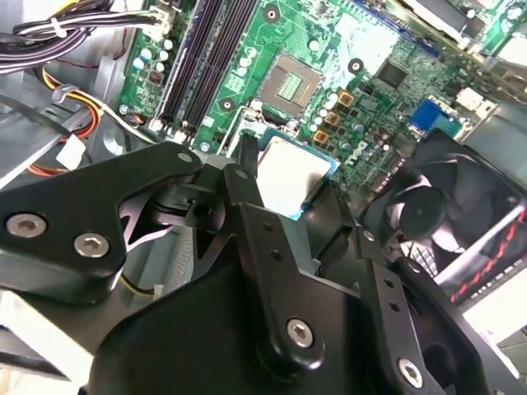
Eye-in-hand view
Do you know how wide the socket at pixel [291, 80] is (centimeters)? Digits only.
3.9
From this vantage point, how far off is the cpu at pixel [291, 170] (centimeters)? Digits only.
14.8
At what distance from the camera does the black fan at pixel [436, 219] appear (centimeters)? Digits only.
19.7
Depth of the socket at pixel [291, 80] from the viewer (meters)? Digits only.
0.255
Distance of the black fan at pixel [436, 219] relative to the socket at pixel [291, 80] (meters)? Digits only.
0.147
